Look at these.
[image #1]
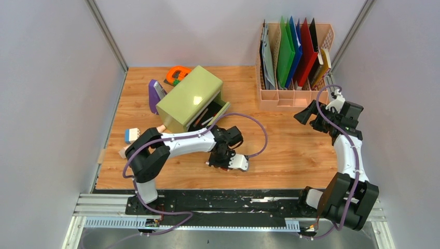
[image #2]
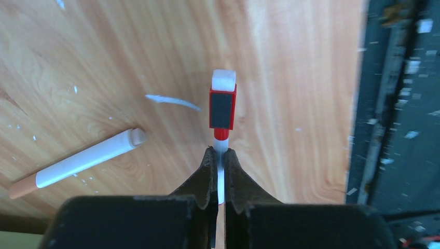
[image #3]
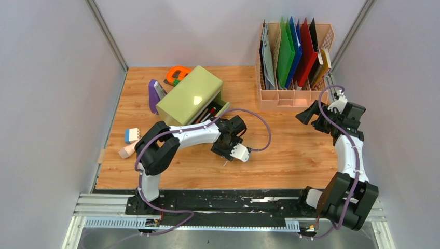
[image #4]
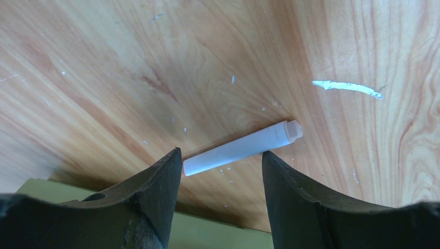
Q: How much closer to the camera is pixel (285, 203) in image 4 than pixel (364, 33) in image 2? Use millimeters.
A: 41
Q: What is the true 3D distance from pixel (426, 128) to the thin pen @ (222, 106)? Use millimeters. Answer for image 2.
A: 160
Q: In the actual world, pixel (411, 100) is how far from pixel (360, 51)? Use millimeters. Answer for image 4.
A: 39
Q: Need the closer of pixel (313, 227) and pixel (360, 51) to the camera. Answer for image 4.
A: pixel (313, 227)
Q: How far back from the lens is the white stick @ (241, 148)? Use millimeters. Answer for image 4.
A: 145
